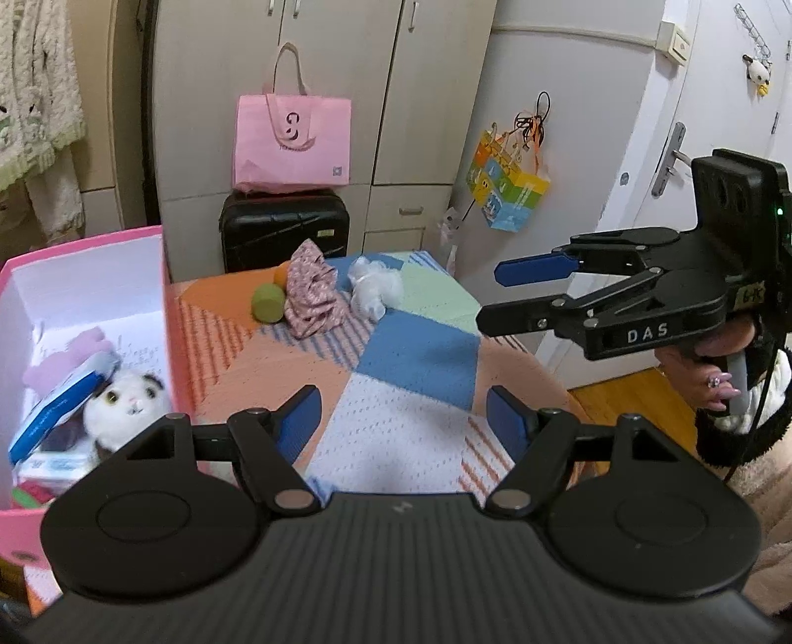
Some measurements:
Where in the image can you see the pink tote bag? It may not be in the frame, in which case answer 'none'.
(292, 144)

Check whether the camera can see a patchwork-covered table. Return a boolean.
True

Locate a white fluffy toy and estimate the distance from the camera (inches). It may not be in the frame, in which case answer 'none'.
(374, 288), 16.1 inches

